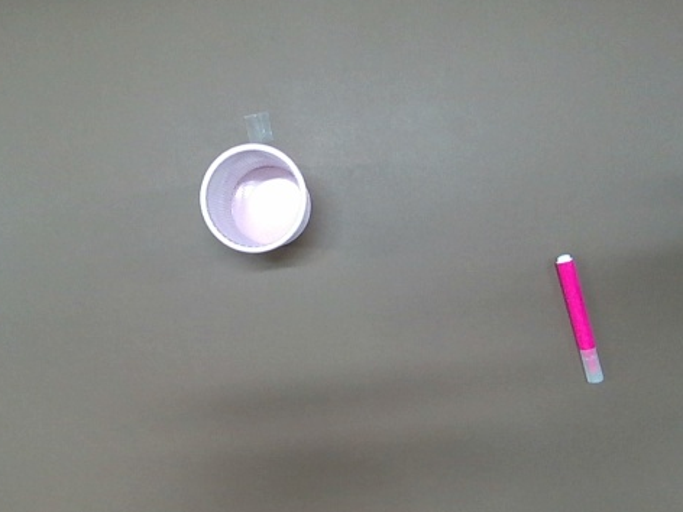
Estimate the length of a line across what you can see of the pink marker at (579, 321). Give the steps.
True size ≈ 13.5 cm
Edge pixels: (562, 255), (596, 382)
Size in the image = √((596 - 562)² + (382 - 255)²) = 131 px
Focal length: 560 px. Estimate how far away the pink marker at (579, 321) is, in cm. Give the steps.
Depth = focal length · true size / size in the image = 560 · 13.5 / 131 = 57.7 cm
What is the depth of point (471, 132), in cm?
54.1
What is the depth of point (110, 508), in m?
0.616
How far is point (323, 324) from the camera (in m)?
0.575
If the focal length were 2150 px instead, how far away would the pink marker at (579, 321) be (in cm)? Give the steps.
Depth = focal length · true size / size in the image = 2150 · 13.5 / 131 = 221.6 cm
